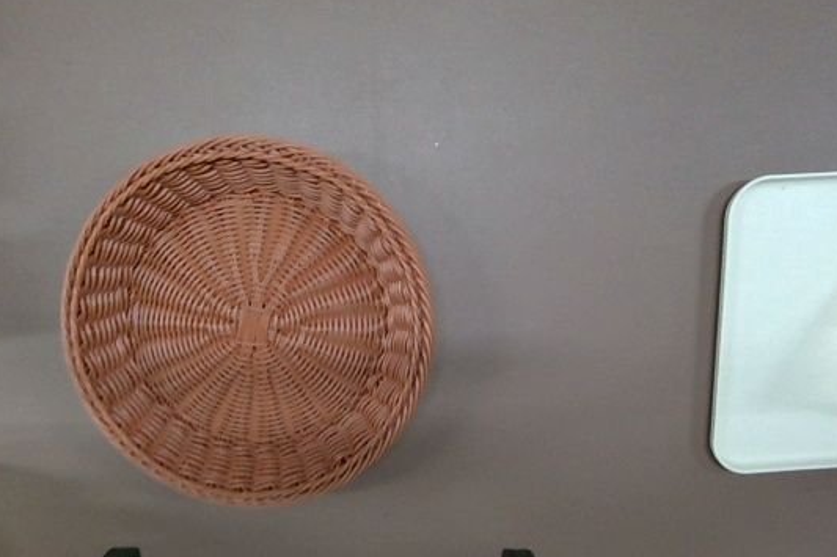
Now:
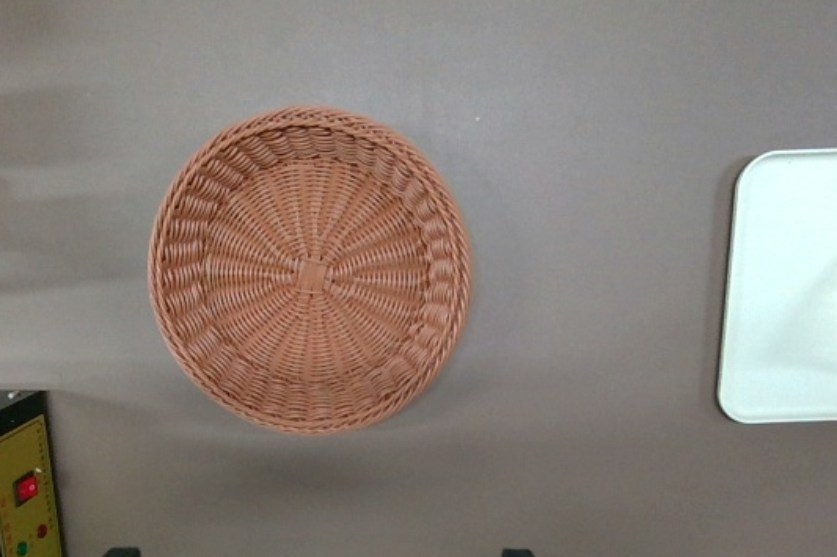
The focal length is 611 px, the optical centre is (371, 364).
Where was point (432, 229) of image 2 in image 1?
[388, 271]
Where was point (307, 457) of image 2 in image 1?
[257, 525]
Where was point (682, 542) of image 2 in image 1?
out of view
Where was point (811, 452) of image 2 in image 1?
[812, 501]
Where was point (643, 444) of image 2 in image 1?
[630, 499]
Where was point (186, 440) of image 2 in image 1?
[119, 510]
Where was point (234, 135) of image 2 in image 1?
[155, 170]
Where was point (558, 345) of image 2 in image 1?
[534, 394]
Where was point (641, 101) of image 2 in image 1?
[619, 121]
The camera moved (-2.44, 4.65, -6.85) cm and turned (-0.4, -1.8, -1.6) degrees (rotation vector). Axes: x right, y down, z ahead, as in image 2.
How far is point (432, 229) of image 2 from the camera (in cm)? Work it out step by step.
In image 1: (388, 271)
Lens distortion: small
With the camera's turn undone = (388, 271) rotated by (0.4, 1.8, 1.6) degrees = (410, 267)
Shift in y = 267 - 229 = 38 px
Pixels from centre = 267 - 364 = -97 px
Depth = (focal length × move down - pixels from centre × move ahead) / shift = (611 × 4.65 - (-97) × (-6.85)) / 38 = (2841.15 - 664.45) / 38 = 2176.7 / 38 = 57.3 cm
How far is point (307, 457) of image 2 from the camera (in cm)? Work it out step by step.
In image 1: (257, 525)
Lens distortion: small
With the camera's turn undone = (257, 525) rotated by (0.4, 1.8, 1.6) degrees = (273, 517)
Shift in y = 517 - 457 = 60 px
Pixels from centre = 517 - 364 = 153 px
Depth = (focal length × move down - pixels from centre × move ahead) / shift = (611 × 4.65 - 153 × (-6.85)) / 60 = (2841.15 - (-1048.05)) / 60 = 3889.2 / 60 = 64.8 cm
